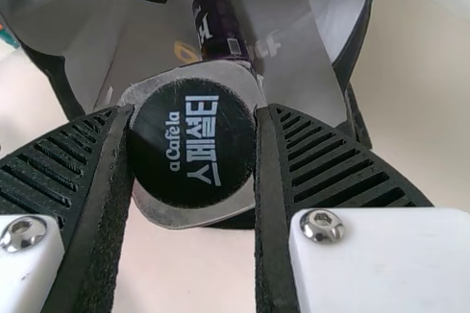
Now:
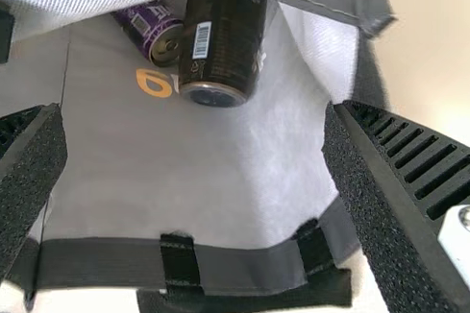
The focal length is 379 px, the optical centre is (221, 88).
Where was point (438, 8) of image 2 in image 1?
[386, 26]
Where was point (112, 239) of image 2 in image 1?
hidden
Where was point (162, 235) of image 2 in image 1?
hidden
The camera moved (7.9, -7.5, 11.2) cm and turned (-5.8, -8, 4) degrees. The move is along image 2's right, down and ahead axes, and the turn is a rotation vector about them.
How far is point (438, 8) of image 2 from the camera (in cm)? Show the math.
In image 1: (386, 26)
Lens distortion: small
Without the rotation = (386, 26) rotated by (5.8, 8, -4) degrees = (452, -35)
Disparity in y = -35 - 8 = -43 px
Pixels from centre = -35 - 88 = -123 px
Depth = (focal length * move down - pixels from centre * move ahead) / disparity = (379 * (-7.5) - (-123) * 11.2) / (-43) = (-2842.5 - (-1377.6)) / (-43) = -1464.9 / (-43) = 34.1 cm
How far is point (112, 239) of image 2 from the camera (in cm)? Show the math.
In image 1: hidden, so can't triangulate
Depth: about 24.0 cm
